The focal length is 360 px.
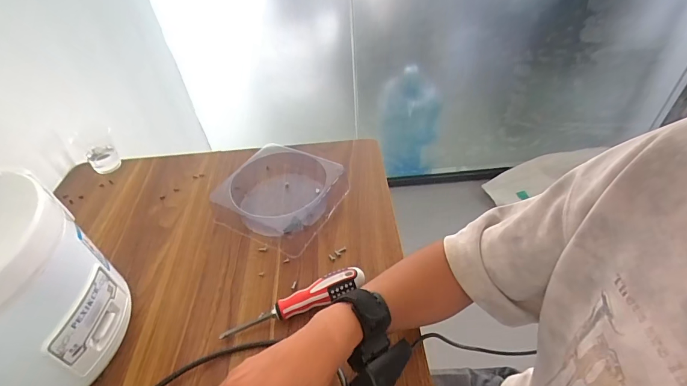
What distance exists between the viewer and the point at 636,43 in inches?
53.41

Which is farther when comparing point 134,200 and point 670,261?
point 134,200

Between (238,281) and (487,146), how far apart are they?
55.41 inches

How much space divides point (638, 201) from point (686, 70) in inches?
69.28

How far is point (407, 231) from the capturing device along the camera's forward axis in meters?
1.882

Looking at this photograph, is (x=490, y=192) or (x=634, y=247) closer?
(x=634, y=247)

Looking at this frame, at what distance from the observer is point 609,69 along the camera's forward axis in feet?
4.605

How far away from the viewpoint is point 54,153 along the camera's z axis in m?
0.715

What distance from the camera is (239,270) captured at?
20.18 inches

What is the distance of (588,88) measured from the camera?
145.3 cm

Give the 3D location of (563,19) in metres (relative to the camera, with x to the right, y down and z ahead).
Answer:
(0.762, -0.601, 1.246)

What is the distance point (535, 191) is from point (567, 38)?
0.634 m

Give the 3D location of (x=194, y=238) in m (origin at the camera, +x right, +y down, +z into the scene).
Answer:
(-0.237, 0.072, 0.573)

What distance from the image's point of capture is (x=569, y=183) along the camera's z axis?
31.1cm

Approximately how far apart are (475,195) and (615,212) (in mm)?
1595

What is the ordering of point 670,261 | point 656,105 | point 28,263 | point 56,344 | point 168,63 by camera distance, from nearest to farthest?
1. point 670,261
2. point 28,263
3. point 56,344
4. point 168,63
5. point 656,105

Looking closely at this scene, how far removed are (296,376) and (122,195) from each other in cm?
53.4

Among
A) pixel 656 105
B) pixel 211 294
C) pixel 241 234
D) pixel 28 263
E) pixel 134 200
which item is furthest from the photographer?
pixel 656 105

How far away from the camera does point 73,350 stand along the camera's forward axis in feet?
1.160

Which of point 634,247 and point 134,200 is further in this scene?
point 134,200

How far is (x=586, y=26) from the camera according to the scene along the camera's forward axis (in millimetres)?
1316

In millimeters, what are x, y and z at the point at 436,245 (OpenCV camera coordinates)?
(109, 62, 421)

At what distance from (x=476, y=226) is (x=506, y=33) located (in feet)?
3.528
